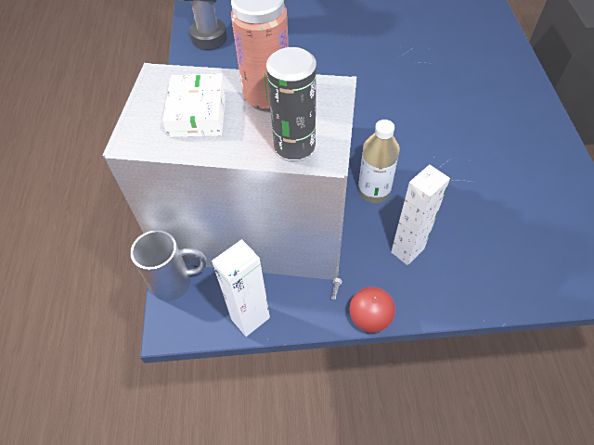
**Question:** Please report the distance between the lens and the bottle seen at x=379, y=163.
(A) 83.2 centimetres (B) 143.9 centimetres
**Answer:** A

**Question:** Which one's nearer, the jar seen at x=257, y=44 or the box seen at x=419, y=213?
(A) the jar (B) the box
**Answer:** A

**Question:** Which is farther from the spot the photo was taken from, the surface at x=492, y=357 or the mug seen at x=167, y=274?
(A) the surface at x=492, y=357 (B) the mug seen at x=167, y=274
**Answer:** A

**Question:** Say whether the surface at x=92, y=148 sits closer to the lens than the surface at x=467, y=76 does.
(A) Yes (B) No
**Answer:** B

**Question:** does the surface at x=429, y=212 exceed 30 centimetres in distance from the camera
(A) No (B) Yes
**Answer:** B

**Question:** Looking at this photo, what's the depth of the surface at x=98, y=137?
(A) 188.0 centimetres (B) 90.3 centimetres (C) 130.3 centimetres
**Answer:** A

